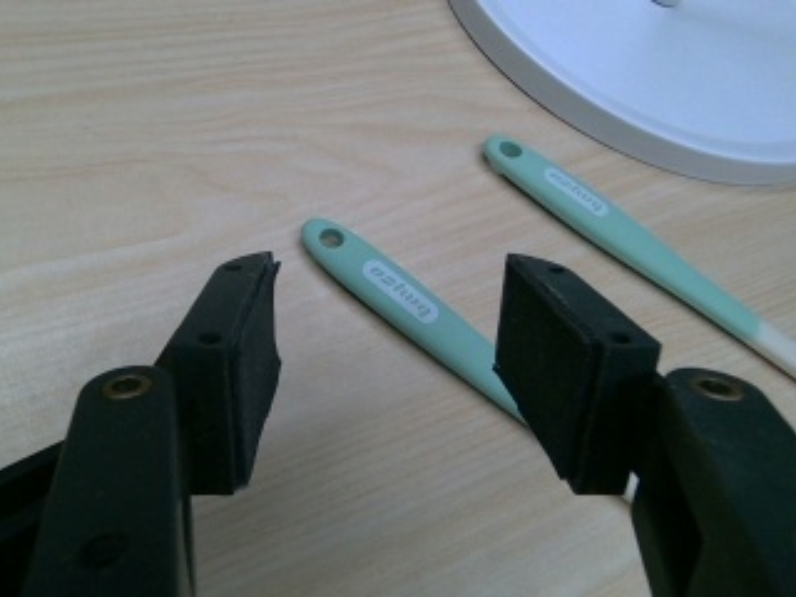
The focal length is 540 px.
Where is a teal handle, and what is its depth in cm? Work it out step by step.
Pixel: (588, 215)
Edges: (488, 140), (755, 334)
Size in pixels = sqrt((755 - 488)^2 + (334 - 140)^2) = 330 px
Physical size: about 10.6 cm
Depth = focal length * physical size / size in pixels = 540 * 10.6 / 330 = 17.3 cm
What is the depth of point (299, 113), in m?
0.183
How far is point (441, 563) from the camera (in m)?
0.124
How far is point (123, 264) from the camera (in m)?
0.143
